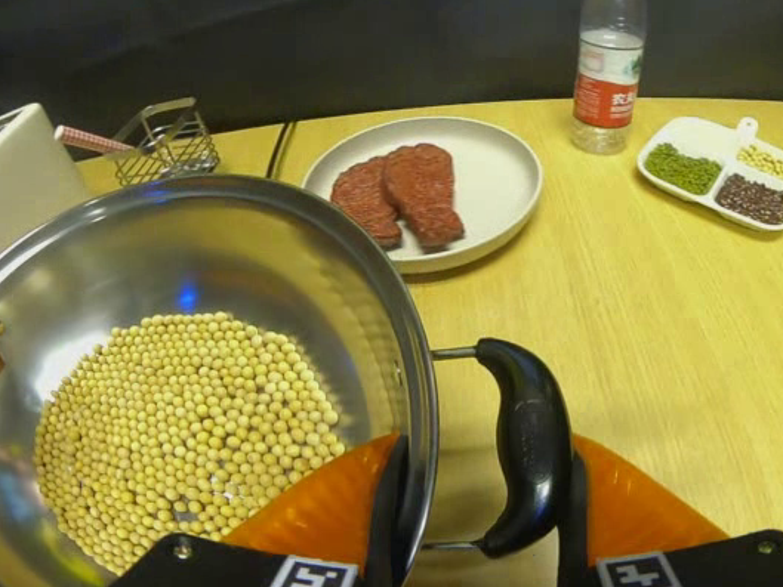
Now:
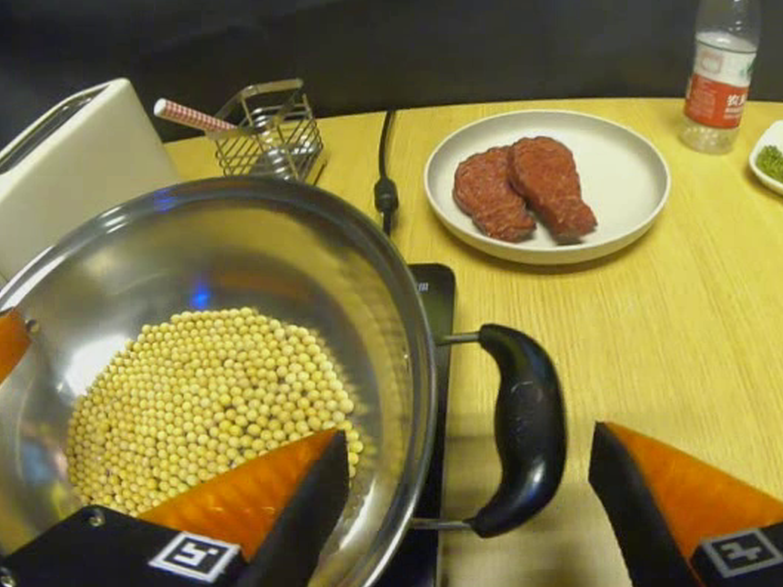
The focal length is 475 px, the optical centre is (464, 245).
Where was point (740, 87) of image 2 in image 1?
[627, 85]
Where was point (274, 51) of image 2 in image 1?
[179, 67]
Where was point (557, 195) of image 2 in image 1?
[426, 204]
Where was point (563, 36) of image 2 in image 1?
[454, 41]
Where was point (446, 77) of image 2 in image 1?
[341, 86]
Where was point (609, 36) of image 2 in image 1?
[501, 39]
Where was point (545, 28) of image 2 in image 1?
[436, 34]
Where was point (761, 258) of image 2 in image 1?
[638, 261]
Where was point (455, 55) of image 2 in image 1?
[348, 64]
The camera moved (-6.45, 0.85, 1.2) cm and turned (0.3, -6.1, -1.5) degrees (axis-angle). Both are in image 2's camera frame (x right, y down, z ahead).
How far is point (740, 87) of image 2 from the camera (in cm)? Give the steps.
Match in image 1: (627, 85)
Lens distortion: too large to triangulate
Estimated depth: about 37.7 cm
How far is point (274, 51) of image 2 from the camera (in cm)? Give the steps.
Match in image 1: (179, 67)
Lens distortion: too large to triangulate
Estimated depth: about 49.6 cm
